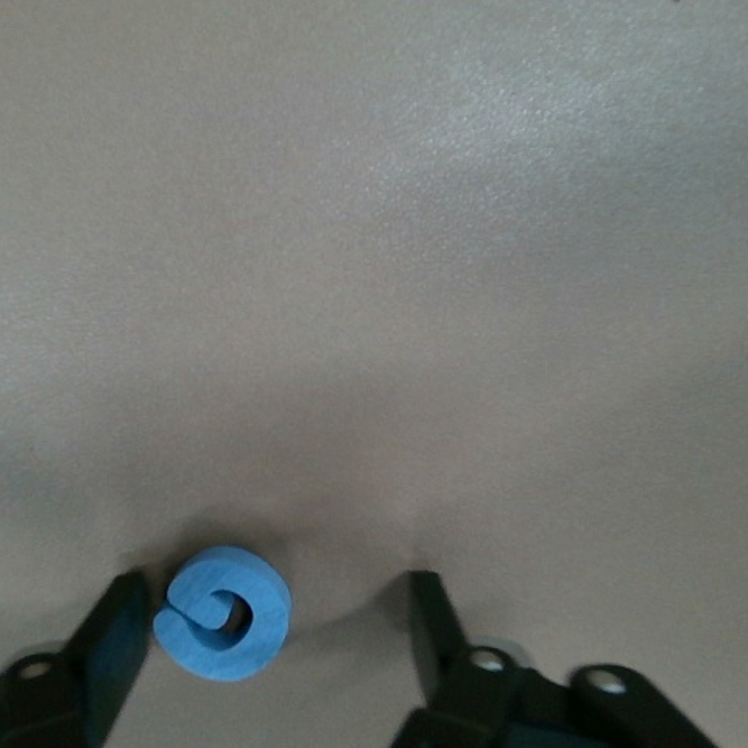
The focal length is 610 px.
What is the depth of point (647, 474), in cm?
14.8
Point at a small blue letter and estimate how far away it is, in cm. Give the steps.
Pixel: (223, 613)
Edge pixels: (196, 673), (256, 555)
Size in the image = √((256 − 196)² + (673 − 555)²) = 132 px
Physical size ≈ 3.2 cm
Depth = focal length × physical size / size in the image = 610 × 3.2 / 132 = 14.8 cm
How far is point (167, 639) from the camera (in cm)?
14.5
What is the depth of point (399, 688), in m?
0.156
